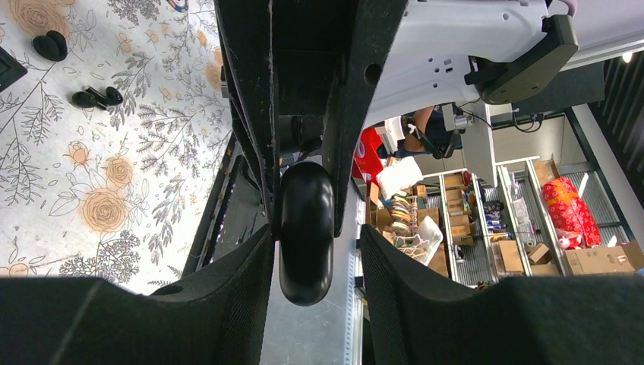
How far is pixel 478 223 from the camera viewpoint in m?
3.859

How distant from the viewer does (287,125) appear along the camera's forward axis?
52.8 cm

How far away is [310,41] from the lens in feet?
0.477

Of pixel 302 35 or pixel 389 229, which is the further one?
pixel 389 229

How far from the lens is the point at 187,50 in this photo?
0.435 metres

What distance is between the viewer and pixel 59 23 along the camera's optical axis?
290mm

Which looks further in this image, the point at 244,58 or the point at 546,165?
the point at 546,165

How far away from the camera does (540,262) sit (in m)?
3.418

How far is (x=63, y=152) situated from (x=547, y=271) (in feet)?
13.357

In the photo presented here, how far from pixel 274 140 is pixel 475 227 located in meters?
4.182

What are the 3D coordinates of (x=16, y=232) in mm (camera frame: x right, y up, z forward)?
(-225, -34, 237)

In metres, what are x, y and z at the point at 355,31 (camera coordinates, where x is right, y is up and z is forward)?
(0.012, 0.060, 0.127)

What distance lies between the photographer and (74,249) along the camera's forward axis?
0.270 m

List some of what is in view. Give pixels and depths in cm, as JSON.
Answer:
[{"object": "charging case", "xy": [306, 251], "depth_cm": 13.9}]

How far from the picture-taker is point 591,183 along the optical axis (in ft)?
12.794

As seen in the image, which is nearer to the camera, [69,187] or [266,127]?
[266,127]

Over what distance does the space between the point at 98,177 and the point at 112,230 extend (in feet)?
0.164

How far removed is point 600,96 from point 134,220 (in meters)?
1.098
